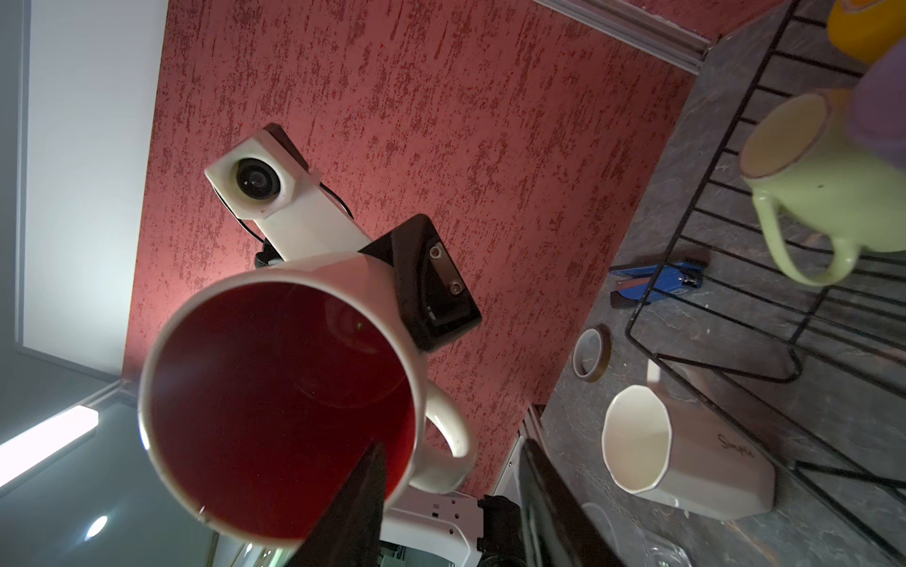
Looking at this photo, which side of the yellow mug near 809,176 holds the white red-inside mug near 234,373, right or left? left
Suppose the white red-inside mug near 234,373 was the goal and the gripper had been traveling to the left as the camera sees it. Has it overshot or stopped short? stopped short
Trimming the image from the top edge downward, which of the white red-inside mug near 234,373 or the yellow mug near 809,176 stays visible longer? the white red-inside mug
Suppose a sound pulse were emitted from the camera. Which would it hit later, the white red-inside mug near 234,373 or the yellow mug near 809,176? the yellow mug
